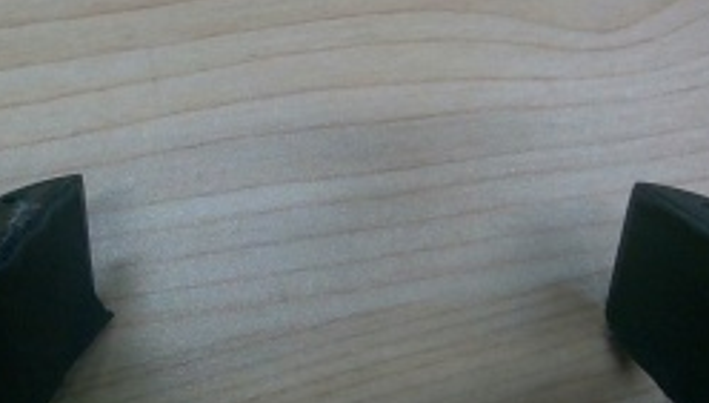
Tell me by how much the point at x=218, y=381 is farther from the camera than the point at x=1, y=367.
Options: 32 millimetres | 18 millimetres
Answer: 32 millimetres
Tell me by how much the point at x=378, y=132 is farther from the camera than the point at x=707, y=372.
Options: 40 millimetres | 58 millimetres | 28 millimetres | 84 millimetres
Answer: 40 millimetres
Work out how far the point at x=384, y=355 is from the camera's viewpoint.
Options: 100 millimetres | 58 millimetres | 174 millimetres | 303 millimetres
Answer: 100 millimetres
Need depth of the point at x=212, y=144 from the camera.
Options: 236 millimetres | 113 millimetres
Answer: 113 millimetres
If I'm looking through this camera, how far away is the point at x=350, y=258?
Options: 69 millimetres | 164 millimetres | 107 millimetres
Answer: 107 millimetres
